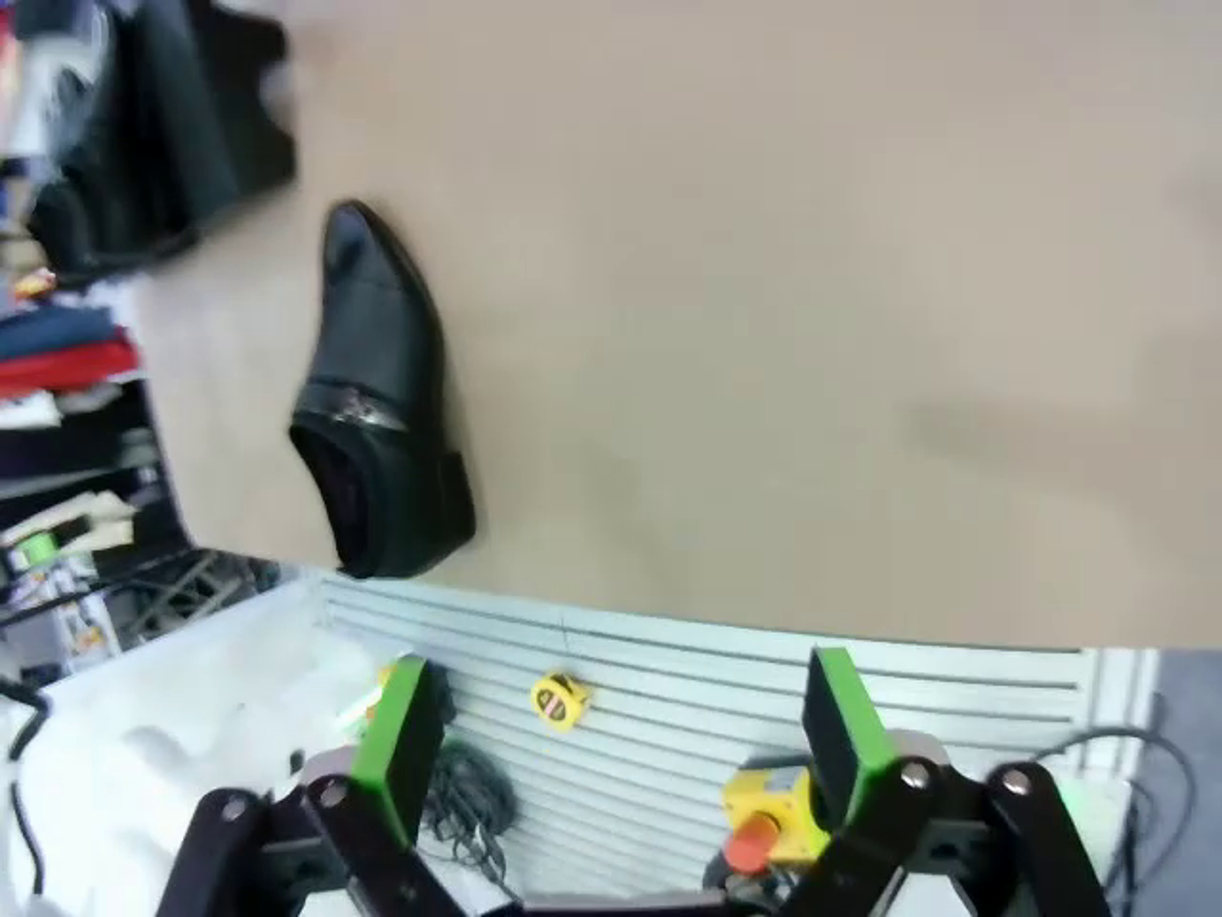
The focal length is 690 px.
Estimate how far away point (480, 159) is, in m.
0.409
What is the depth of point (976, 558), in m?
0.308
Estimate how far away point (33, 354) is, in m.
1.235
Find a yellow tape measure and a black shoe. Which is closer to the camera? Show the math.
Yellow tape measure: at (558, 696), depth ~ 69.0 cm
Black shoe: at (367, 430), depth ~ 43.1 cm
Comparison: 43.1 < 69.0
Closer to the camera: black shoe
